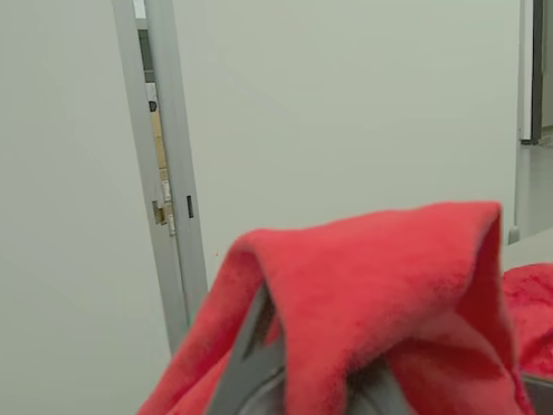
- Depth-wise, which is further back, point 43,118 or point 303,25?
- Point 303,25.
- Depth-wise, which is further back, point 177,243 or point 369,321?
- Point 177,243.
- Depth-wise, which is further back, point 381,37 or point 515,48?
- Point 515,48.
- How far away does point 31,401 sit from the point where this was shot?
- Around 0.712m.
